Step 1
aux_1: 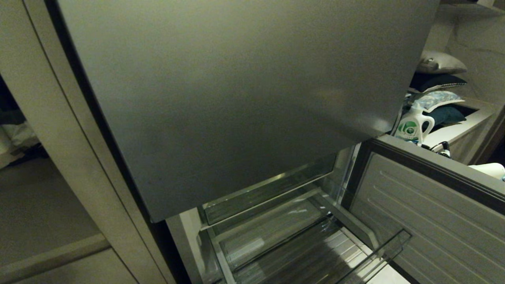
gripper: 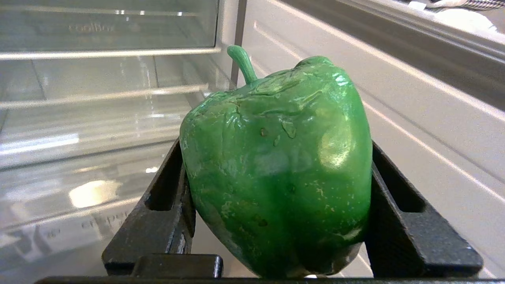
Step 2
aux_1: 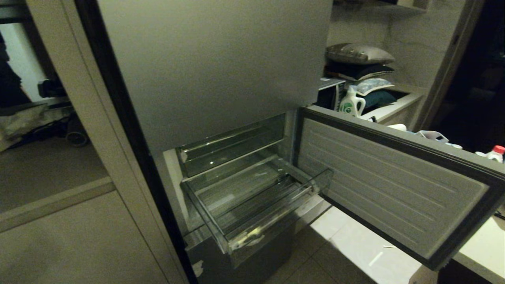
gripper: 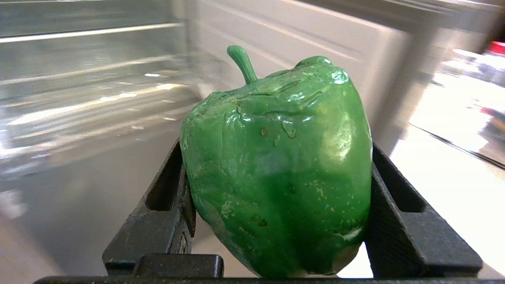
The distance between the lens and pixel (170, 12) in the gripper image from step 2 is 25.4 inches.
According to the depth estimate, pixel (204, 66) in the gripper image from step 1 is 22.8 inches from the camera.
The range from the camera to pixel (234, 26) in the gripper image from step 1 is 17.8 inches.
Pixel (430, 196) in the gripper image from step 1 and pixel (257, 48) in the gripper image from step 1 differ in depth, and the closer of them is pixel (430, 196) in the gripper image from step 1.
